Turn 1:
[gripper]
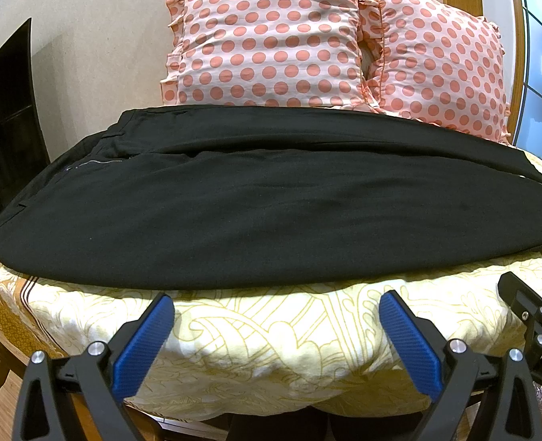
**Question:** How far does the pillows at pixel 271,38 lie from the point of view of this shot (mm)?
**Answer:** Depth: 408 mm.

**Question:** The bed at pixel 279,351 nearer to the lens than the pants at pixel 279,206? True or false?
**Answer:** True

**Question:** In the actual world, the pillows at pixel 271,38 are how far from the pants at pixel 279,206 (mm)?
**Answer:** Just about 437 mm.

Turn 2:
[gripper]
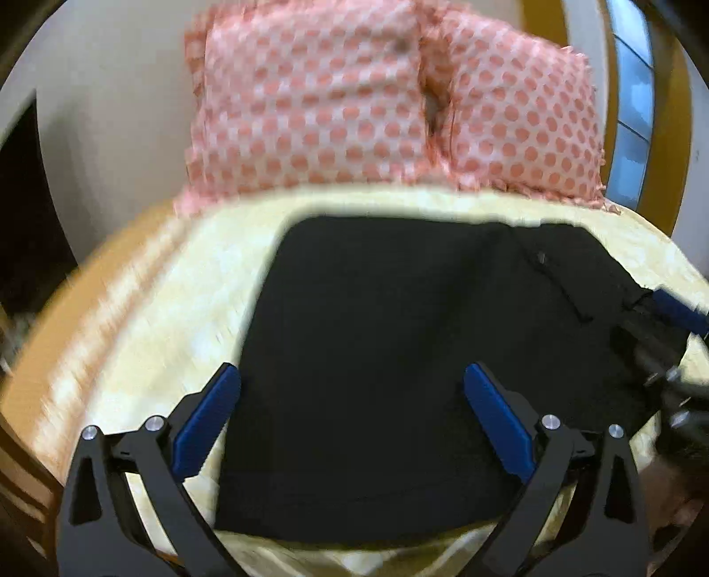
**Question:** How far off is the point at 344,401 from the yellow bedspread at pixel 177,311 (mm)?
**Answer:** roughly 181 mm

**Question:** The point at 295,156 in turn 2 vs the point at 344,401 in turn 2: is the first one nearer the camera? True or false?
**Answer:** False

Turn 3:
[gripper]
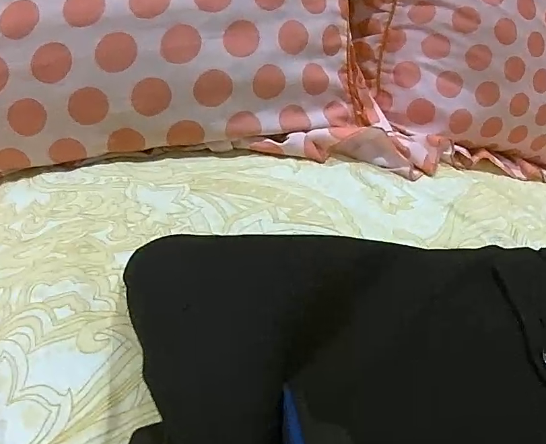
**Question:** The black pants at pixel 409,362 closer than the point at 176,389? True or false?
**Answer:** False

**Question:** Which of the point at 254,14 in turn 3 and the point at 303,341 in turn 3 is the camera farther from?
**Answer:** It's the point at 254,14 in turn 3.

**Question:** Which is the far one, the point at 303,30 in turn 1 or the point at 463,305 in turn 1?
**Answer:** It's the point at 303,30 in turn 1.

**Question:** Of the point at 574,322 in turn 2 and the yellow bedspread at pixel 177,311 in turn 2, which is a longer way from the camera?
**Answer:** The yellow bedspread at pixel 177,311 in turn 2 lies farther out.

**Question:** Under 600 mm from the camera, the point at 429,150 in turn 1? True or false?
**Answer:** True

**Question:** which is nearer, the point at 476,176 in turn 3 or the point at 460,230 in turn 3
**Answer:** The point at 460,230 in turn 3, I think.

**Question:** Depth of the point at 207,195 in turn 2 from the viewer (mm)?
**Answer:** 445 mm.

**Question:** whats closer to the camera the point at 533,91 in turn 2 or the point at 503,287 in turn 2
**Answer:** The point at 503,287 in turn 2 is the nearer one.

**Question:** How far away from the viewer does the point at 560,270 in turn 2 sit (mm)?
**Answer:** I'd estimate 179 mm.

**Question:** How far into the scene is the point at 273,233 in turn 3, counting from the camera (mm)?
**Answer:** About 262 mm from the camera.

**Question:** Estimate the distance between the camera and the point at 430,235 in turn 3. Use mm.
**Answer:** Roughly 294 mm.

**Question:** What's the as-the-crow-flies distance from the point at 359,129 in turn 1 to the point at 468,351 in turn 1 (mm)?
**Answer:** They're about 326 mm apart.

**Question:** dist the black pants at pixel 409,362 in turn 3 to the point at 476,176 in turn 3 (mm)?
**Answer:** Roughly 290 mm in a straight line.

